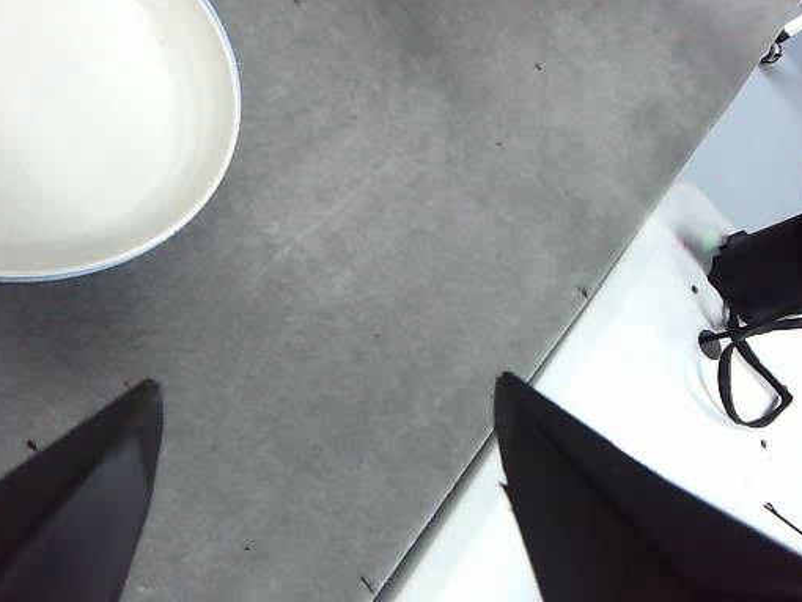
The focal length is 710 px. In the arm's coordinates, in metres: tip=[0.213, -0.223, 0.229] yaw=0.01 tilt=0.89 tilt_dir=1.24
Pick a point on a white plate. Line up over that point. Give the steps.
White plate: pixel (7, 68)
Going straight down, the gripper lands at: (144, 506)
Offset right in the image ≈ -0.082 m
Offset up in the image ≈ 0.170 m
Image right, in the arm's axes = (cos(yaw), sin(yaw)) = (cos(0.01), sin(0.01)) = (1.000, 0.010)
Image up, in the arm's axes = (-sin(yaw), cos(yaw)) = (-0.010, 1.000)
Move = offset right × image right + offset up × image up = -0.082 × (1.000, 0.010) + 0.170 × (-0.010, 1.000) = (-0.084, 0.169) m
Target = tip + move = (0.213, -0.223) + (-0.084, 0.169) = (0.129, -0.054) m
Length of the move = √((-0.084)² + 0.169²) = 0.189 m
Already lined up (within 0.02 m)? 0.189 ≥ 0.02, so no
